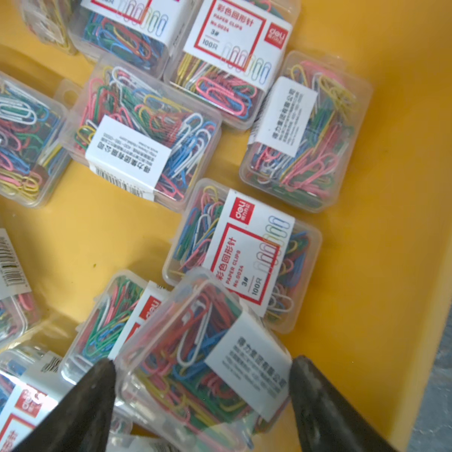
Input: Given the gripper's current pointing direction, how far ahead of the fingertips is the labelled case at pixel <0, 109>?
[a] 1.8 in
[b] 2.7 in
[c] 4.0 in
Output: b
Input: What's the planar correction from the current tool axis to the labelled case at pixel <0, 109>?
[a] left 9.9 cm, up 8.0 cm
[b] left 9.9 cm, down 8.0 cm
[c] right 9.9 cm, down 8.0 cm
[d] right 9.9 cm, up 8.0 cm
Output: a
